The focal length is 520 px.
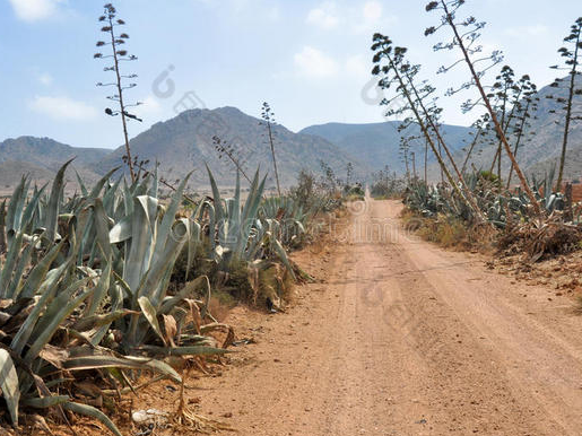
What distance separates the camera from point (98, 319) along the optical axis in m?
3.21

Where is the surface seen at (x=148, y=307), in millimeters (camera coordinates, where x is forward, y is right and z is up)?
(3575, -967, -611)

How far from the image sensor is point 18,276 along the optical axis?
3.03m

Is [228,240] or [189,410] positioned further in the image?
[228,240]

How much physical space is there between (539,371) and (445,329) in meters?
1.37

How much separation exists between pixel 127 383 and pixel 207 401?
60 centimetres

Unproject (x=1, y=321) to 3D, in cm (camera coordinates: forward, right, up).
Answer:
(287, -157, -56)

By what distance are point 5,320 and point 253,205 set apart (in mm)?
4010

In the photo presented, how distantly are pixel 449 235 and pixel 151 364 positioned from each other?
35.0 feet

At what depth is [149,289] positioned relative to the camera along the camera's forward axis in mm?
3911

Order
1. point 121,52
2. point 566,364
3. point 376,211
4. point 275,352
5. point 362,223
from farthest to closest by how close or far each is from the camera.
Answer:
point 376,211, point 362,223, point 121,52, point 275,352, point 566,364

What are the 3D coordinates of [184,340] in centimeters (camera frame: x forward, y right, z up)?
(408, -82, -95)

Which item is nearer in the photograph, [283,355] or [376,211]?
[283,355]

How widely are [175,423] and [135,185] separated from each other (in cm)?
278

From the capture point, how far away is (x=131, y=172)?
27.1 feet

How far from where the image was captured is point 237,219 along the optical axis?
21.8 feet

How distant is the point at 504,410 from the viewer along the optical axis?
10.7 ft

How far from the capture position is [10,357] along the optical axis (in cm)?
269

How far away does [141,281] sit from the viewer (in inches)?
150

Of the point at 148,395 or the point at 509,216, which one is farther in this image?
the point at 509,216

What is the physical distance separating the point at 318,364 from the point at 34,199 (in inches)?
111

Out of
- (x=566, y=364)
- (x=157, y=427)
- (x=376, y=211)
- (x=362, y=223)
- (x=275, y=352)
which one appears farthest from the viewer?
(x=376, y=211)

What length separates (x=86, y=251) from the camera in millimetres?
4577
